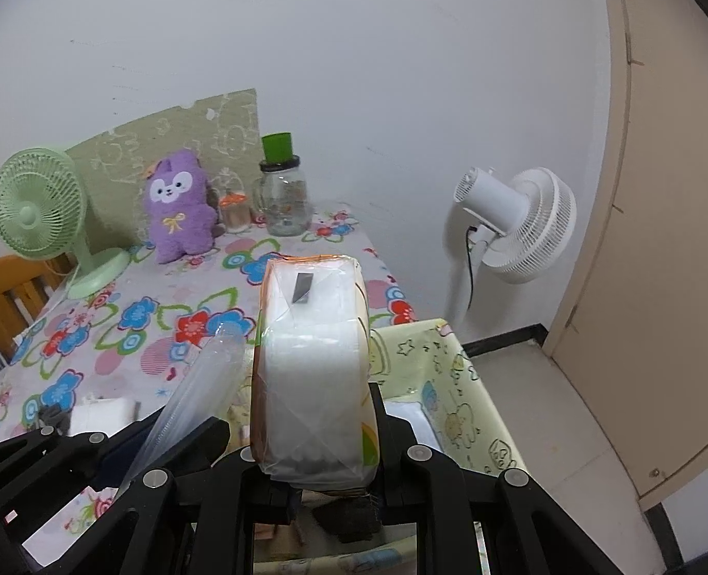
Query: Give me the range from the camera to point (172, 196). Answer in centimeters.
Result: It's 50.6 cm away.
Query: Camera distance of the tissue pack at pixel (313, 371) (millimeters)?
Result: Depth: 61 mm.
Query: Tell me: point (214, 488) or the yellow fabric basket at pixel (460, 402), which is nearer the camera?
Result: Point (214, 488) is closer.
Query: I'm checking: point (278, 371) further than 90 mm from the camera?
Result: no
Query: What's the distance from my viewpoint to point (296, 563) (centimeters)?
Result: Around 10.4 cm.
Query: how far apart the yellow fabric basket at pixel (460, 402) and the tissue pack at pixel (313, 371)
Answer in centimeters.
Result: The distance is about 17.1 cm.
